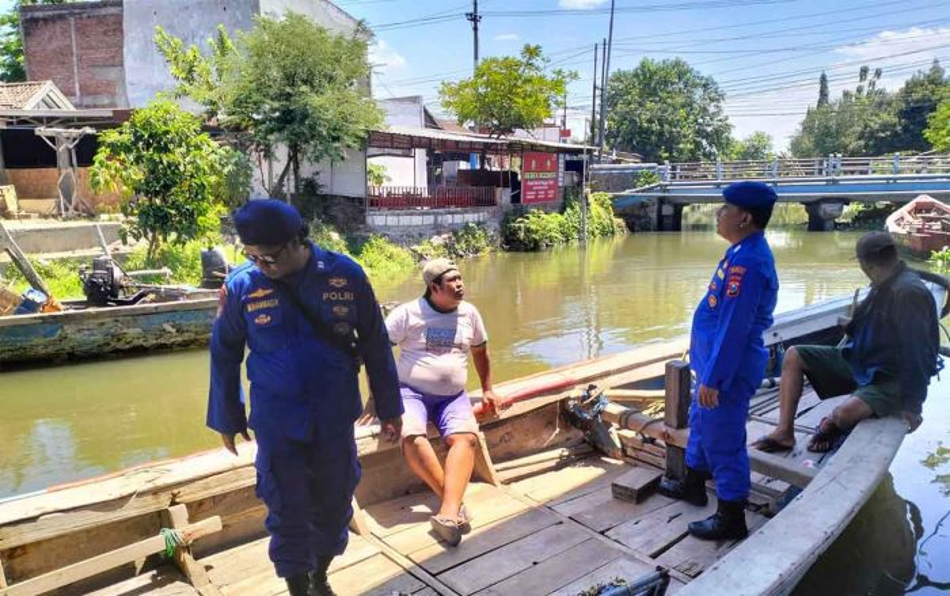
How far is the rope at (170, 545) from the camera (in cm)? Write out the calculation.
Edge pixels: (171, 528), (171, 558)
Physical size ≈ 12.2 cm
Size in the image = 558 − 528 = 30 px
Focal length ≈ 680 px
Depth = focal length × physical size / size in the image = 680 × 12.2 / 30 = 276.5 cm
